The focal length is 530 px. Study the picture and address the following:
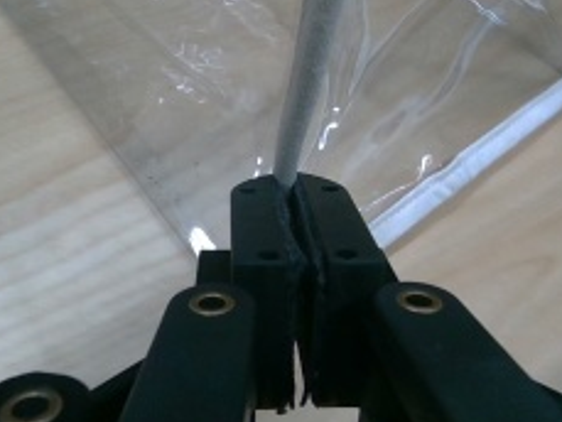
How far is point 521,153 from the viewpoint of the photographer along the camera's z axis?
22.9cm

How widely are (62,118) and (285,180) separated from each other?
4.78 inches

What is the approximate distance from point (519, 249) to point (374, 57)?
0.105m

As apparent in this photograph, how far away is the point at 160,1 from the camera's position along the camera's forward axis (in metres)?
0.247

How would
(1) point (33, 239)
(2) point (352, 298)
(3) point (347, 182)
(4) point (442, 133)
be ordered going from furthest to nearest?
(4) point (442, 133)
(3) point (347, 182)
(1) point (33, 239)
(2) point (352, 298)

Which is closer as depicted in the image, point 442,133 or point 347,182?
point 347,182

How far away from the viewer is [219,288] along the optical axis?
81 mm

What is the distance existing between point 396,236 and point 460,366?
0.439 feet

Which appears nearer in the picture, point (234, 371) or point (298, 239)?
point (234, 371)

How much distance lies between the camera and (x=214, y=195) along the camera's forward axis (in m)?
0.194

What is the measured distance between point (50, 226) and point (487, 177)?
16.7 cm

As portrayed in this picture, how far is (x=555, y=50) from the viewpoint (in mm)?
269

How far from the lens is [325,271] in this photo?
0.086m

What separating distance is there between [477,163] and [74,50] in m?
0.173

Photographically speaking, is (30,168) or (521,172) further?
(521,172)

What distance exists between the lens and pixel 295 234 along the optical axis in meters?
0.104

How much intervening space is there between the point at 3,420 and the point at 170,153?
0.152 m

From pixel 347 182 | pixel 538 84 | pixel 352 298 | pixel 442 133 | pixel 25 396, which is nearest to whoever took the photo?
pixel 25 396

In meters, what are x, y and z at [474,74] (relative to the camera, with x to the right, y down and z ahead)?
(0.088, -0.062, 0.251)

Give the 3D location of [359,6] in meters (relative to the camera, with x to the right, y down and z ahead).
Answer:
(0.037, -0.099, 0.265)

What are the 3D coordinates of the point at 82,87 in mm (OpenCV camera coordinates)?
(-80, -49, 212)

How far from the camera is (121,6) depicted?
0.792 feet

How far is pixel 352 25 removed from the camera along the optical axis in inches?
10.09
